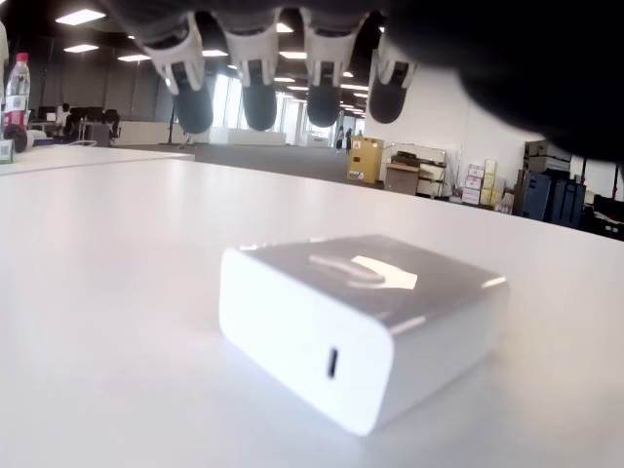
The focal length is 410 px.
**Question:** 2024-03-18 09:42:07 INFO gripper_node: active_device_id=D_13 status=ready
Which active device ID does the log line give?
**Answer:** D_13

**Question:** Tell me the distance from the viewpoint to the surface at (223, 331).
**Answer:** 114 millimetres

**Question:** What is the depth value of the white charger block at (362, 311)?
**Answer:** 77 millimetres

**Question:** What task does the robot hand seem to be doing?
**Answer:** It seems to be reaching over a table to pick up an object.

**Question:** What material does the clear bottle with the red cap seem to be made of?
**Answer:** Plastic

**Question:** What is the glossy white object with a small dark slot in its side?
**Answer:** It looks like a white charger with a USB-C port.

